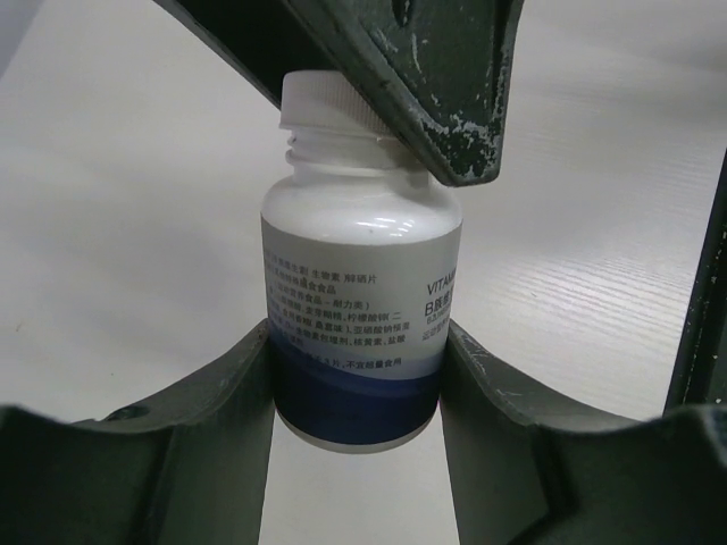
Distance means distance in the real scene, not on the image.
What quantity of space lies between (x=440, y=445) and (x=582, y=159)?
0.799 feet

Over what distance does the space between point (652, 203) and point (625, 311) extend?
8.5 centimetres

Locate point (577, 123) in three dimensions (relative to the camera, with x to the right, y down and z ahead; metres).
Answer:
(0.168, -0.122, 0.352)

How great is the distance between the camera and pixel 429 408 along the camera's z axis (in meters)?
0.124

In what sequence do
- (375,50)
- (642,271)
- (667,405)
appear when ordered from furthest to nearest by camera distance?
(642,271) > (667,405) > (375,50)

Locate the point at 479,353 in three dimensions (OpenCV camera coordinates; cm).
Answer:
(2.8, 1.9, 10.8)

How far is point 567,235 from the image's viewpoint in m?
0.334

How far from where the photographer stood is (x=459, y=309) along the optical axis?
336 mm

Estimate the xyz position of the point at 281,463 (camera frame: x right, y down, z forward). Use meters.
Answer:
(-0.065, 0.142, 0.334)

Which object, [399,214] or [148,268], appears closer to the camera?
[399,214]

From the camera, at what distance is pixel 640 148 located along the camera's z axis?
0.338m

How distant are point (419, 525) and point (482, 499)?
0.258 metres

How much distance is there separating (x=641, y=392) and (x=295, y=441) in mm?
249

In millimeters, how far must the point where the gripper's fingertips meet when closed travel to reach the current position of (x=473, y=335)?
199

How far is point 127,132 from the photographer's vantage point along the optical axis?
43.5 centimetres

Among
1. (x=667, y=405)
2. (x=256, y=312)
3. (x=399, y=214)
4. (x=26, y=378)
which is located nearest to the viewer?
(x=399, y=214)

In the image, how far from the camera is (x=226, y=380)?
0.313 feet

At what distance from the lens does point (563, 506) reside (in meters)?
0.056

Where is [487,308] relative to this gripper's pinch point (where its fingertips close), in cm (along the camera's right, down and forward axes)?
(9.2, 0.6, 18.3)

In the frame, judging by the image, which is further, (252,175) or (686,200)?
(252,175)

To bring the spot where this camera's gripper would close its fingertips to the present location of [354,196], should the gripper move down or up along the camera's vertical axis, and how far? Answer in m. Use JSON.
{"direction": "up", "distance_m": 0.034}

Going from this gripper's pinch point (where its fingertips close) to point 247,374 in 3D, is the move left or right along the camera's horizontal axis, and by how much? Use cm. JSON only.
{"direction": "left", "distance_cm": 2.6}

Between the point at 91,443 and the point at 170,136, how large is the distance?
434mm

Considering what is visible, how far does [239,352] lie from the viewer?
11.4 cm

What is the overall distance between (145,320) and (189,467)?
351mm

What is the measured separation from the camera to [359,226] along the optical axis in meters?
0.092

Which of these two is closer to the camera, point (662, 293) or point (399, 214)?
point (399, 214)
